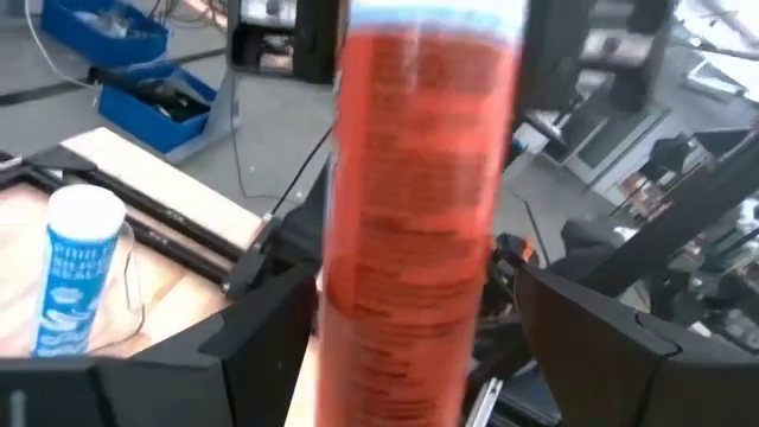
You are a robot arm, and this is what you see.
Euclidean distance, fingertips → the blue tube at (72, 279) in cm? Roughly is fine. 33 centimetres
What is the Euclidean distance from the gripper fingertips to the orange tube at (422, 214) in cm? Roughly is fine. 3 centimetres
